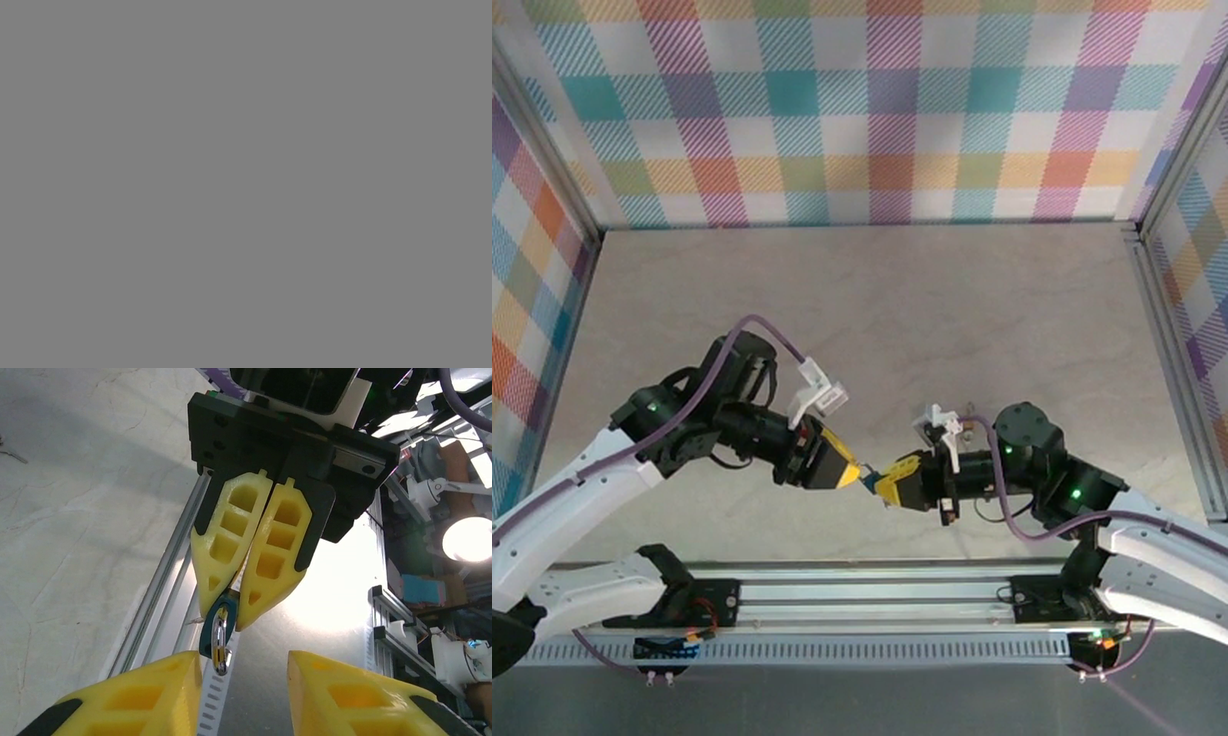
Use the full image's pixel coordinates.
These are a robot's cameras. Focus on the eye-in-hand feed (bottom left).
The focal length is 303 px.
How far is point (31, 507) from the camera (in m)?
0.300
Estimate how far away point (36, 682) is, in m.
0.259
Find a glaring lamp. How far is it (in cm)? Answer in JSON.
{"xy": [468, 539], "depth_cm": 79.6}
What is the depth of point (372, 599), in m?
0.748
